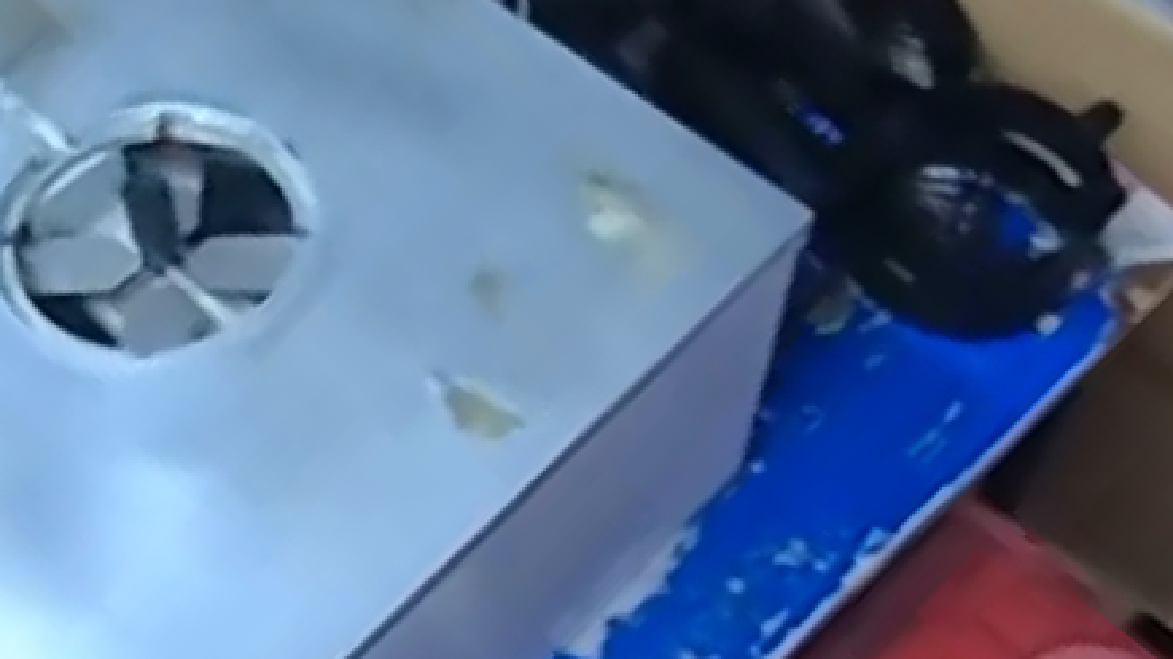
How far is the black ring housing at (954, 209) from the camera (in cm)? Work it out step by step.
Endpoints: (827, 207), (1122, 205)
True span ≈ 12.6 cm
Span in pixels = √((1122 - 827)² + (207 - 205)²) = 295 px
Focal length ≈ 1710 px
Depth = focal length · true span / span in pixels = 1710 · 12.6 / 295 = 73.0 cm
